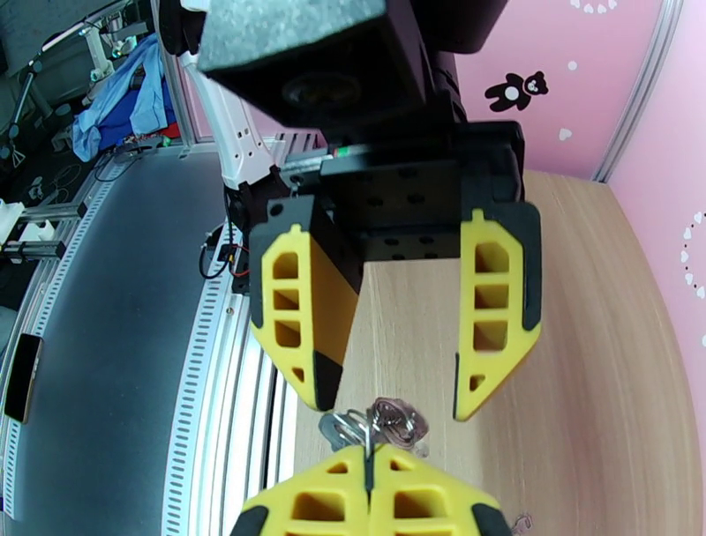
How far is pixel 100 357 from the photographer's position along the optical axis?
435 mm

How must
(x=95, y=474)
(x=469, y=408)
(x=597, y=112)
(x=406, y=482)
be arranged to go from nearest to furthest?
(x=406, y=482) → (x=469, y=408) → (x=95, y=474) → (x=597, y=112)

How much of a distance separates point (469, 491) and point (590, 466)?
492 mm

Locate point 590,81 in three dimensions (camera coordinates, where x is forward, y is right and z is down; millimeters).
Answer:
(624, 516, -447)

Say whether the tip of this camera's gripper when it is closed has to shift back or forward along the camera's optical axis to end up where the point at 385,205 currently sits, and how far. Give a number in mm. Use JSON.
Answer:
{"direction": "forward", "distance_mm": 57}

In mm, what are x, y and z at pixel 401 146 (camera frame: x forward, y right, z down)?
(134, 14, -49)

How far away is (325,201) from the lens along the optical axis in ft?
0.493

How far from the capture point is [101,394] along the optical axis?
405 mm

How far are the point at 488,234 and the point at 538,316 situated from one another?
30 millimetres

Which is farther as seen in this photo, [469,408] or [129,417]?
[129,417]

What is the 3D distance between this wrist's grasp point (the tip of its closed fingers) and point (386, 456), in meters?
0.011

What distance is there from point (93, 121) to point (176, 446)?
791 mm

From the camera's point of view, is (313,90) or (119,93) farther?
(119,93)

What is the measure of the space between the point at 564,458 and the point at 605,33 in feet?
2.715

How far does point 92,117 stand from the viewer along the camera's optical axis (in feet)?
2.147

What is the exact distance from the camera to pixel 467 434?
0.426 m

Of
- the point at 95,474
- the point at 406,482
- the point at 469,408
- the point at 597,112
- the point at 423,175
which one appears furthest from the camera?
the point at 597,112

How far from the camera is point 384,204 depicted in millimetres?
146

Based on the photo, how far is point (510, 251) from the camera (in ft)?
0.350

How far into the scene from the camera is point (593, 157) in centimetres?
78.8

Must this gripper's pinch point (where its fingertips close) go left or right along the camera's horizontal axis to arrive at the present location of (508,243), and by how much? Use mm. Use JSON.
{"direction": "right", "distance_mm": 42}

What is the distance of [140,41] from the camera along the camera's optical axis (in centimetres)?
78.5

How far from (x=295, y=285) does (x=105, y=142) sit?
3.055 ft

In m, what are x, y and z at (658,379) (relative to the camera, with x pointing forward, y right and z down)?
(0.466, 0.519, 0.180)

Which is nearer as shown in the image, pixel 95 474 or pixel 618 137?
pixel 95 474

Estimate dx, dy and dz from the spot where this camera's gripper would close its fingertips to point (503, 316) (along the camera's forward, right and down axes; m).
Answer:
(0.016, 0.039, -0.037)

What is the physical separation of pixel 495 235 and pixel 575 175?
0.937 m
